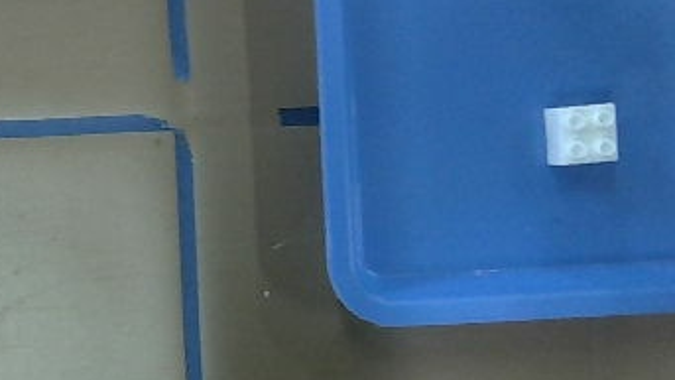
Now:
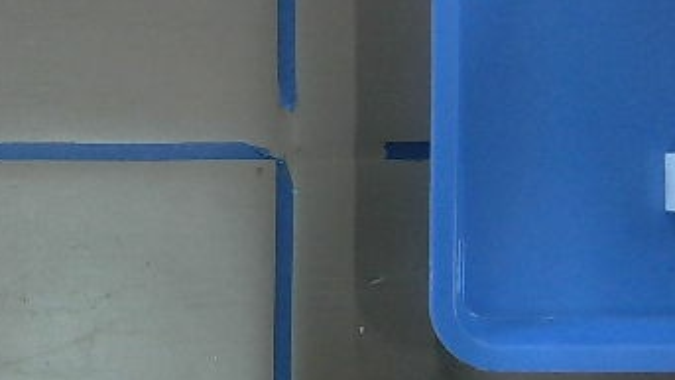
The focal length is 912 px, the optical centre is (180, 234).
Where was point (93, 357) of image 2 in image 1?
[4, 335]
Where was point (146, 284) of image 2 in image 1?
[53, 259]
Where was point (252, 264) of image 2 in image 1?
[157, 235]
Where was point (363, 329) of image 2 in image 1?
[268, 293]
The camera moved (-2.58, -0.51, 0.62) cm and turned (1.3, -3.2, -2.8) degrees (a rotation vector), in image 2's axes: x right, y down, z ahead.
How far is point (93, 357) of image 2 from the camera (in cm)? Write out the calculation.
Match in image 1: (4, 335)
Lens distortion: small
With the camera's turn undone = (4, 335) rotated by (-1.3, 3.2, 2.8) degrees = (51, 348)
Disparity in x = 51 - 93 = -42 px
Pixels from centre = 51 - 180 = -129 px
Depth = (focal length · move right - pixels from centre · move ahead) / disparity = (912 · (-2.58) - (-129) · 0.62) / (-42) = (-2352.96 - (-79.98)) / (-42) = -2272.98 / (-42) = 54.1 cm
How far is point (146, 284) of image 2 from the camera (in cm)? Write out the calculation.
Match in image 1: (53, 259)
Lens distortion: small
With the camera's turn undone = (53, 259) rotated by (-1.3, 3.2, 2.8) degrees = (103, 275)
Disparity in x = 103 - 146 = -43 px
Pixels from centre = 103 - 180 = -77 px
Depth = (focal length · move right - pixels from centre · move ahead) / disparity = (912 · (-2.58) - (-77) · 0.62) / (-43) = (-2352.96 - (-47.74)) / (-43) = -2305.22 / (-43) = 53.6 cm
